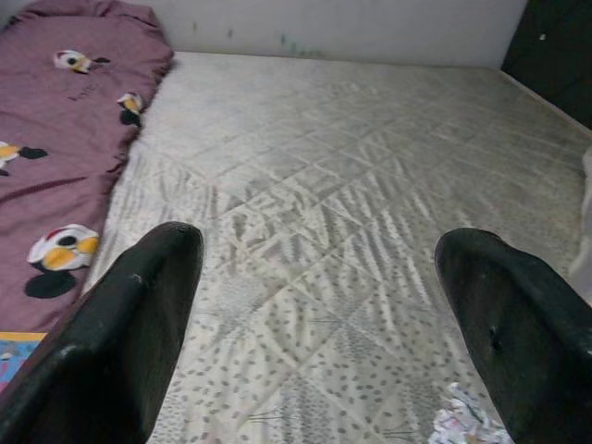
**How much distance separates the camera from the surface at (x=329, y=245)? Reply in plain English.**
61.8 cm from the camera.

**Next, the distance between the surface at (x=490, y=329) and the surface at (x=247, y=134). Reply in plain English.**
85.0 cm or so.

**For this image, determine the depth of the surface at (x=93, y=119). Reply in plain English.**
It's 81.5 cm away.

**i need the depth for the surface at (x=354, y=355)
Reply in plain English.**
About 46.8 cm.

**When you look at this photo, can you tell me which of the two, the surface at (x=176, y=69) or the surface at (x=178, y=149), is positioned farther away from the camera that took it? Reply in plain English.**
The surface at (x=176, y=69) is further.

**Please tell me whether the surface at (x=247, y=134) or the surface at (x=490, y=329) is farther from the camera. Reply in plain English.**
The more distant is the surface at (x=247, y=134).

